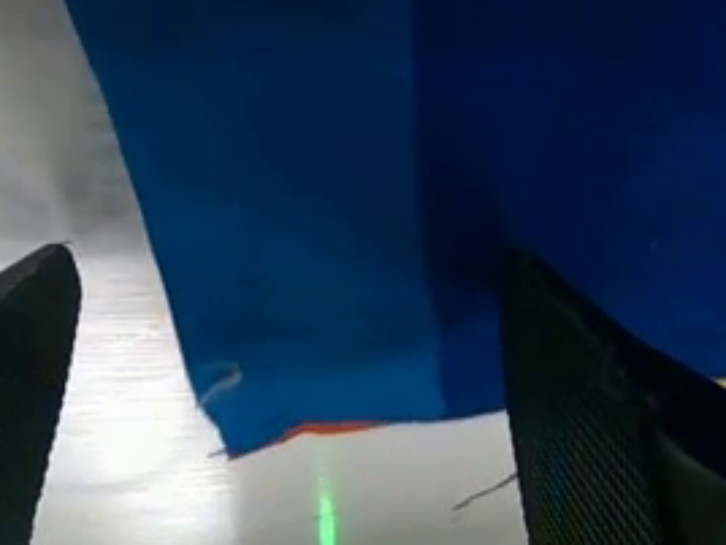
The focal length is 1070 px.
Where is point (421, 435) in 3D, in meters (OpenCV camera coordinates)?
(0.012, 0.034, 0.234)

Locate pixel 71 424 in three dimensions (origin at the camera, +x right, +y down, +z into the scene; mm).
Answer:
(-59, 30, 220)

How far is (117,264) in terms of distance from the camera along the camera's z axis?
168 mm

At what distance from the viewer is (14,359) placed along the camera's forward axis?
121 millimetres

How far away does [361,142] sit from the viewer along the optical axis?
0.14 m

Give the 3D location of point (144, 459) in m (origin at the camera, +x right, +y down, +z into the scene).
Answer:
(-0.048, 0.040, 0.239)

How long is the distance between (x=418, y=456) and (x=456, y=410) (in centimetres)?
3.0

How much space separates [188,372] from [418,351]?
42 mm

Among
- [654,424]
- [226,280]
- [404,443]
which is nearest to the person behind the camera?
[654,424]

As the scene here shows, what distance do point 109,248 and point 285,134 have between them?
0.04 metres

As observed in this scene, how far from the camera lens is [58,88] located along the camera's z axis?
0.13m

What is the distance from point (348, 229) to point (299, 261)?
1.2 centimetres

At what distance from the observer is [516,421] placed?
14.0 cm

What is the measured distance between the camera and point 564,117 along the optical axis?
5.52 inches

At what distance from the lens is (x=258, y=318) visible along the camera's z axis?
0.592 ft

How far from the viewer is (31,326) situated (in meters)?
0.13

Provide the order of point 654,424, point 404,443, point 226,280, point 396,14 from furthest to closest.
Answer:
point 404,443 → point 226,280 → point 396,14 → point 654,424

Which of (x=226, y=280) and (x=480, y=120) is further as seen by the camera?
(x=226, y=280)

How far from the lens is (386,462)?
0.25 meters

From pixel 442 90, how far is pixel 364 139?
0.01 metres

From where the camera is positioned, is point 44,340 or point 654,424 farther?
point 44,340
